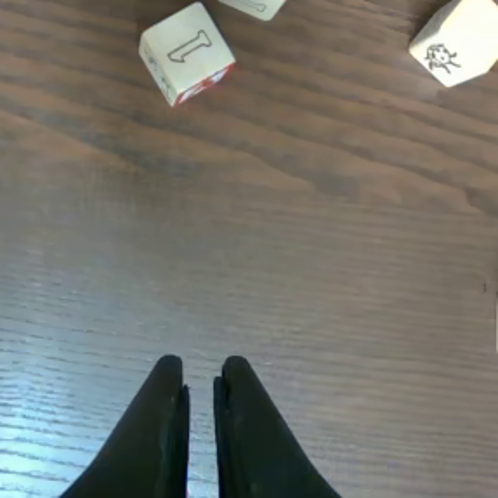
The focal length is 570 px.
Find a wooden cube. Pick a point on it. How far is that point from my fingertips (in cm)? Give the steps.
Where the fingertips would meet: at (191, 389), depth ≈ 9.5 cm
Wooden cube: at (460, 44), depth ≈ 25.4 cm
Forward = object depth − fingertip depth = 25.4 − 9.5 = 15.9 cm
Right of the fingertips ≈ 12.0 cm
Down from the fingertips ≈ -9.9 cm
Total distance = √(forward² + right² + down²) = √(15.9² + 12.0² + (-9.9)²) = 22.2 cm
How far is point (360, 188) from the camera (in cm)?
27.5
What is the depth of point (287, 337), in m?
0.266
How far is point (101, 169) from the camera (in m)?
0.258
